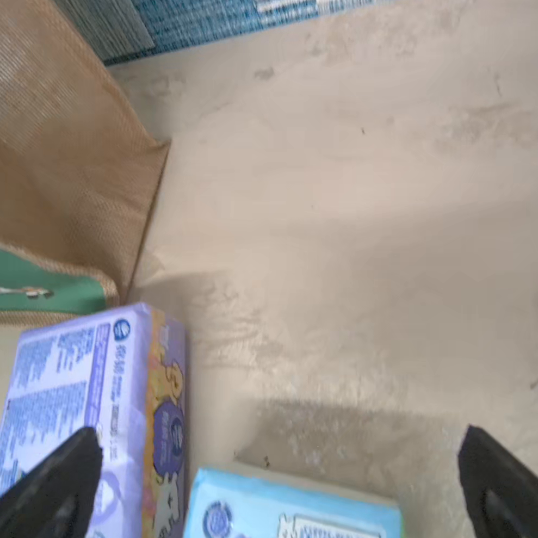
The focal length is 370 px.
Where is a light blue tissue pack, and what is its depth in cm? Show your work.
Position in the image: (266, 524)
Edge pixels: (186, 520), (402, 520)
Span in pixels = 402 - 186 = 216 px
Actual span ≈ 9.8 cm
Depth = focal length · actual span / span in pixels = 370 · 9.8 / 216 = 16.8 cm
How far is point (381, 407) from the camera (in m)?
0.226
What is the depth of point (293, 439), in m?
0.231
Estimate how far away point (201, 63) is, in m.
0.417
